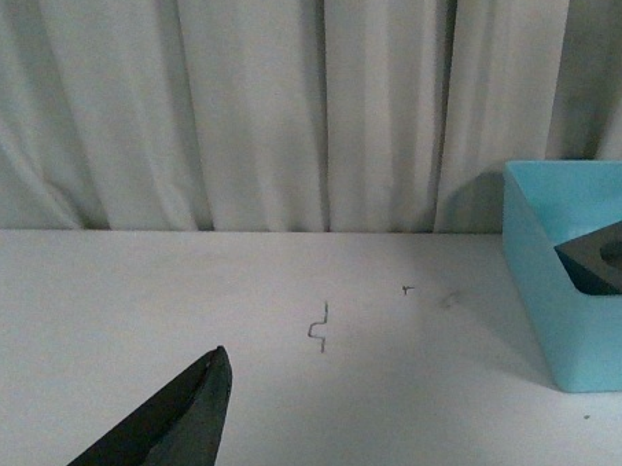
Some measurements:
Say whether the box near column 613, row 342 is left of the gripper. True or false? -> False.
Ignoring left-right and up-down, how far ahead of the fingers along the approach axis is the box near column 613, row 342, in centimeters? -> About 23 centimetres.
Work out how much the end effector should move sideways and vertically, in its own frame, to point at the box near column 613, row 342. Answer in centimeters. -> Right by 15 centimetres, down by 20 centimetres.
